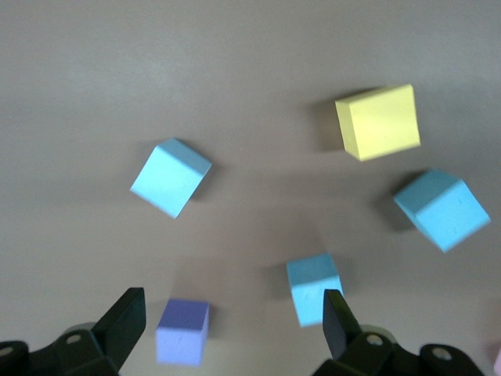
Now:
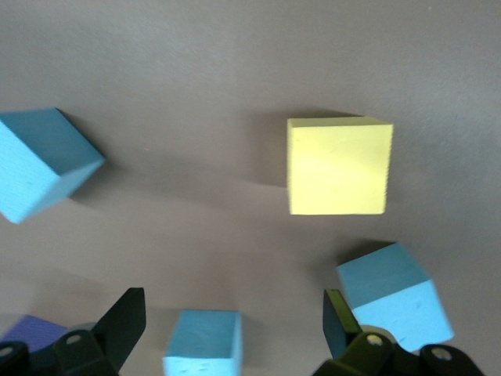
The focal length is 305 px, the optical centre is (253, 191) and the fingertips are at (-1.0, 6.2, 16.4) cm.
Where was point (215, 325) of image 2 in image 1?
[315, 264]
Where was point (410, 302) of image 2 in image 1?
[453, 200]
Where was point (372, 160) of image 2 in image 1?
[404, 111]
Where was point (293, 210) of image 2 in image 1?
[360, 157]
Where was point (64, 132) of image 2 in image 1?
[187, 151]
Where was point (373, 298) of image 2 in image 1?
[427, 206]
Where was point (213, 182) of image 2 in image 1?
[291, 159]
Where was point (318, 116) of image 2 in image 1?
[354, 94]
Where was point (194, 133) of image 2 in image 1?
[270, 129]
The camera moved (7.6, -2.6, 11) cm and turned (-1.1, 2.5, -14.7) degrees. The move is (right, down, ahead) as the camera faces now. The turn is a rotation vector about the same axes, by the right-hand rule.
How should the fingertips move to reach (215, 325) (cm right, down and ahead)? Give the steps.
In image 1: (315, 264)
Lens distortion: small
With the camera's turn undone = (315, 264) rotated by (1.1, -2.5, 14.7) degrees = (282, 269)
Shift in x = 282 - 215 = 67 px
Pixels from centre = 282 - 253 = 29 px
Depth = (focal length × move right - pixels from centre × move ahead) / shift = (305 × 7.6 - 29 × 11) / 67 = (2318 - 319) / 67 = 1999 / 67 = 29.8 cm
Right of the camera ≈ -3.7 cm
Down from the camera ≈ 13.3 cm
From the fingertips = (right, down, depth) - fingertips = (-3.7, 13.3, 29.8) - (-1.0, 6.2, 16.4) = (-2.7, 7.1, 13.4) cm
Between the fingers? no
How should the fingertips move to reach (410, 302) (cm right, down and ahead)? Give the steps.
In image 1: (453, 200)
Lens distortion: small
With the camera's turn undone = (453, 200) rotated by (1.1, -2.5, 14.7) degrees = (427, 241)
Shift in y = 241 - 302 = -61 px
Pixels from centre = 241 - 191 = 50 px
Depth = (focal length × move down - pixels from centre × move ahead) / shift = (305 × (-2.6) - 50 × 11) / (-61) = (-793 - 550) / (-61) = -1343 / (-61) = 22.0 cm
Right of the camera ≈ 11.5 cm
Down from the camera ≈ 8.1 cm
From the fingertips = (right, down, depth) - fingertips = (11.5, 8.1, 22.0) - (-1.0, 6.2, 16.4) = (12.5, 1.9, 5.6) cm
Between the fingers? no
